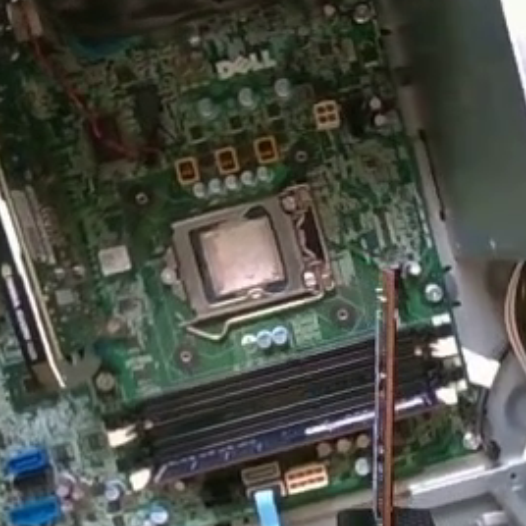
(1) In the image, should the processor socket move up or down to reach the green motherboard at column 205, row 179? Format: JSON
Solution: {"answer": "up"}
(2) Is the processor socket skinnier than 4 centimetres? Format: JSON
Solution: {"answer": false}
